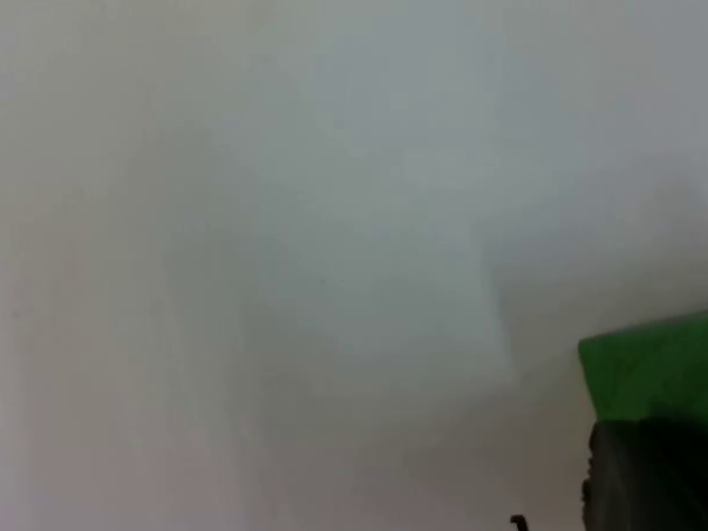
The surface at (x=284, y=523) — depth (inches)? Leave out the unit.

5.5

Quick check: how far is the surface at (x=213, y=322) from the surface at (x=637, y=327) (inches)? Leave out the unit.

3.6

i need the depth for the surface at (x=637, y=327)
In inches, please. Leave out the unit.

6.2

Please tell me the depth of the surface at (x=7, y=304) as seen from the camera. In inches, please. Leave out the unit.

5.6

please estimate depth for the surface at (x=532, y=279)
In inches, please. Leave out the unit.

6.2

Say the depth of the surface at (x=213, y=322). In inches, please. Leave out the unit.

5.8

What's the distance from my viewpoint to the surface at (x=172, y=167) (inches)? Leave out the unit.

6.0

